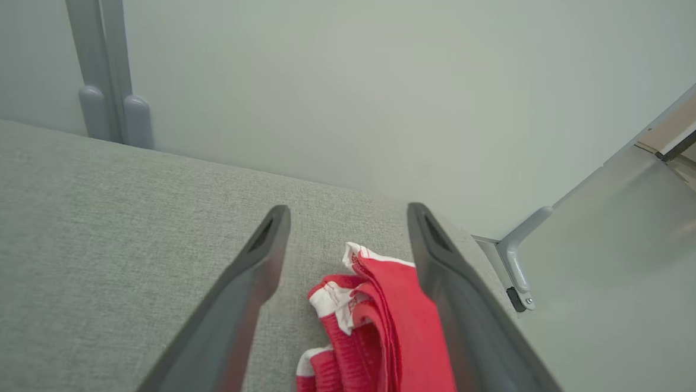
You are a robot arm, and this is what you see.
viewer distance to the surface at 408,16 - 428 mm
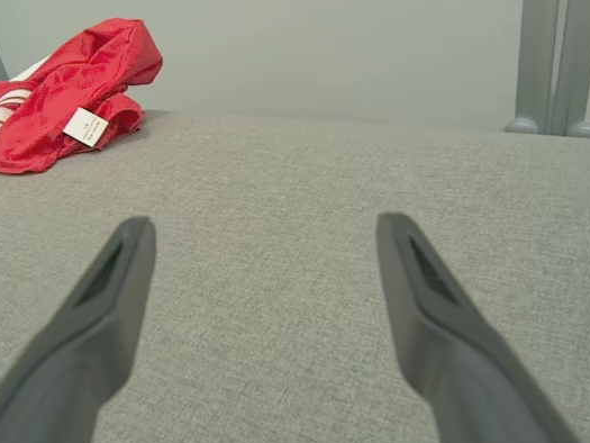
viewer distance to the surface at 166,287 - 297 mm
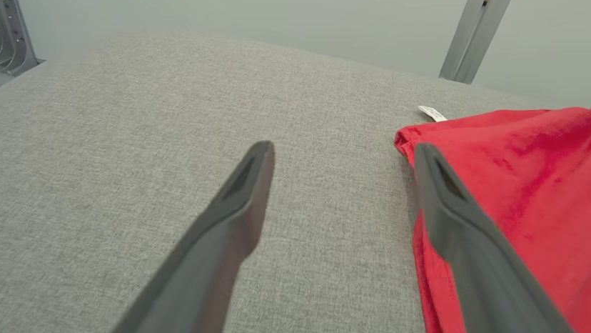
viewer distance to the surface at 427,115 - 325 mm
